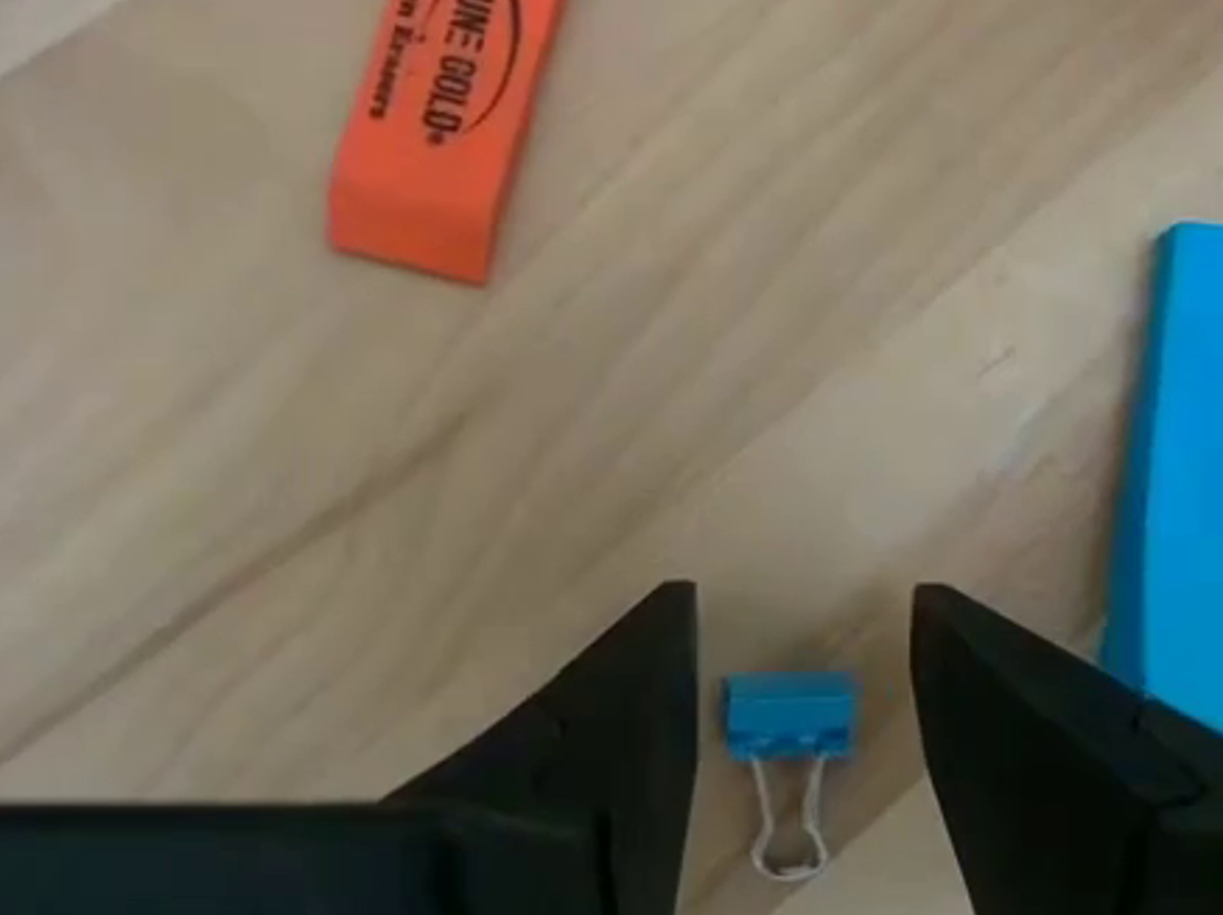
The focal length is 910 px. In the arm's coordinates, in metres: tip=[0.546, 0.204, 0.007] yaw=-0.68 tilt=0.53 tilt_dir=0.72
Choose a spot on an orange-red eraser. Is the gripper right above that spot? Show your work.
Orange-red eraser: pixel (454, 96)
Going straight down, the gripper lands at: (799, 617)
Error right in the picture ≈ -0.043 m
Error up in the picture ≈ 0.061 m
Picture right, in the arm's axes = (cos(yaw), sin(yaw)) = (cos(-0.68), sin(-0.68)) = (0.778, -0.629)
Picture up, in the arm's axes = (-sin(yaw), cos(yaw)) = (0.629, 0.778)
Move = error right · picture right + error up · picture up = -0.043 · (0.778, -0.629) + 0.061 · (0.629, 0.778) = (0.005, 0.075) m
Target = tip + move = (0.546, 0.204) + (0.005, 0.075) = (0.551, 0.279) m
Length of the move = √(0.005² + 0.075²) = 0.075 m
Lined up (within 0.02 m)? 0.075 ≥ 0.02, so no
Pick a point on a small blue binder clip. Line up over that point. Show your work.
Small blue binder clip: pixel (787, 709)
Going straight down, the gripper lands at: (799, 617)
Error right in the picture ≈ -0.003 m
Error up in the picture ≈ -0.010 m
Picture right, in the arm's axes = (cos(yaw), sin(yaw)) = (cos(-0.68), sin(-0.68)) = (0.778, -0.629)
Picture up, in the arm's axes = (-sin(yaw), cos(yaw)) = (0.629, 0.778)
Move = error right · picture right + error up · picture up = -0.003 · (0.778, -0.629) + (-0.010) · (0.629, 0.778) = (-0.009, -0.006) m
Target = tip + move = (0.546, 0.204) + (-0.009, -0.006) = (0.537, 0.198) m
Length of the move = √((-0.009)² + (-0.006)²) = 0.011 m
Lined up already (within 0.02 m)? 0.011 < 0.02, so yes
